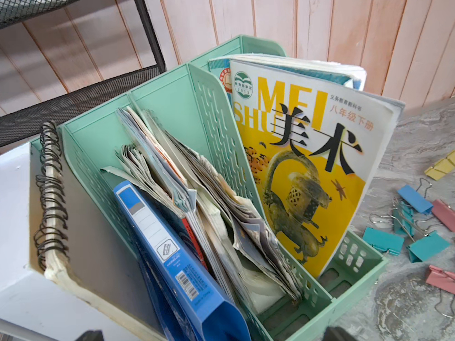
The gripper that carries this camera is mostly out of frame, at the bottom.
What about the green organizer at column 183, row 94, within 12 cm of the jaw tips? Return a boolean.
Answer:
False
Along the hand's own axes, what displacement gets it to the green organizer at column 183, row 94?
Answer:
Left 3.8 cm; up 7.2 cm; forward 26.5 cm
